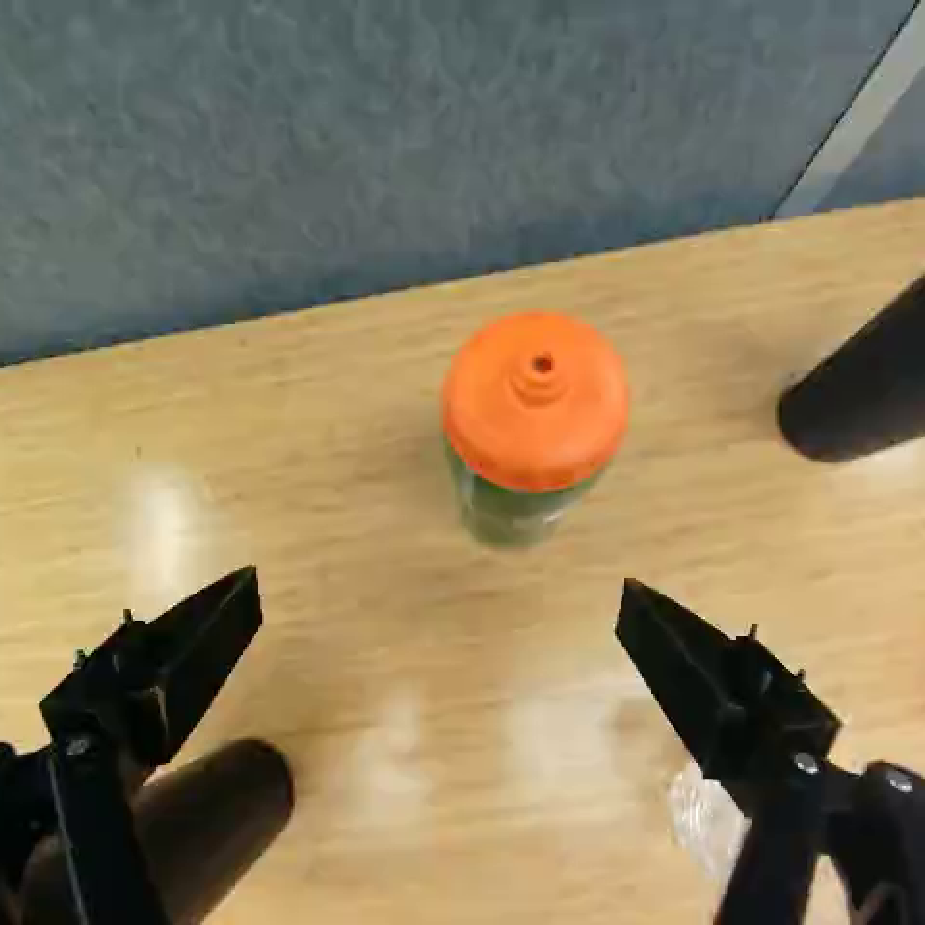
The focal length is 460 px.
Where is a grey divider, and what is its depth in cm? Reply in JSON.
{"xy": [41, 178], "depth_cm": 30.9}
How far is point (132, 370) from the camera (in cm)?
43.8
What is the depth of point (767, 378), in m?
0.378
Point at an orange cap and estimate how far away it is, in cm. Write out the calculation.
Location: (532, 394)
Edge pixels: (444, 401), (627, 401)
Apparent span = 627 − 444 = 183 px
True span ≈ 6.7 cm
Depth = focal length × true span / apparent span = 460 × 6.7 / 183 = 16.8 cm
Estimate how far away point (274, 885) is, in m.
0.312
